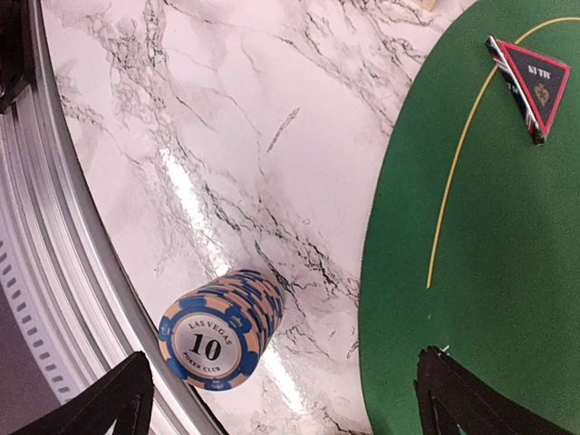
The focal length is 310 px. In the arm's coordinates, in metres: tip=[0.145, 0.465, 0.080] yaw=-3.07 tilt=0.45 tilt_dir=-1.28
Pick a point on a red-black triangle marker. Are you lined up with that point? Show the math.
Red-black triangle marker: pixel (536, 77)
Going straight down, the gripper lands at: (298, 311)
Offset right in the picture ~ 0.145 m
Offset up in the picture ~ 0.132 m
Picture right, in the arm's axes = (cos(yaw), sin(yaw)) = (cos(-3.07), sin(-3.07)) = (-0.997, -0.072)
Picture up, in the arm's axes = (-sin(yaw), cos(yaw)) = (0.072, -0.997)
Move = offset right * picture right + offset up * picture up = 0.145 * (-0.997, -0.072) + 0.132 * (0.072, -0.997) = (-0.135, -0.142) m
Goal = tip + move = (0.145, 0.465) + (-0.135, -0.142) = (0.010, 0.323) m
Length of the move = sqrt((-0.135)**2 + (-0.142)**2) = 0.196 m
Lined up (within 0.02 m)? 0.196 >= 0.02, so no
